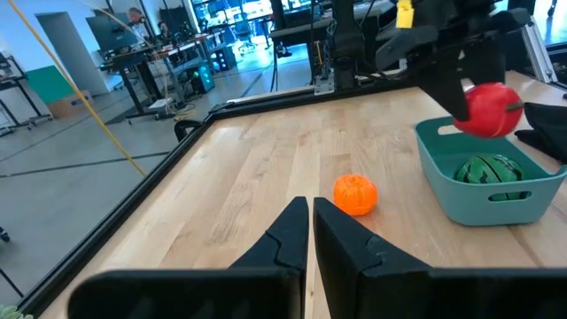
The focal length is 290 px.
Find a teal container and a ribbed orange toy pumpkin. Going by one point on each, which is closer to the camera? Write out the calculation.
Teal container: pixel (446, 150), depth ≈ 39.2 cm
Ribbed orange toy pumpkin: pixel (355, 190), depth ≈ 32.6 cm
Compare the depths: 32.6 < 39.2
Closer to the camera: ribbed orange toy pumpkin
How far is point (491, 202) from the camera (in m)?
0.265
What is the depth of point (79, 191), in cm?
269.3
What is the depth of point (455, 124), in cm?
30.8
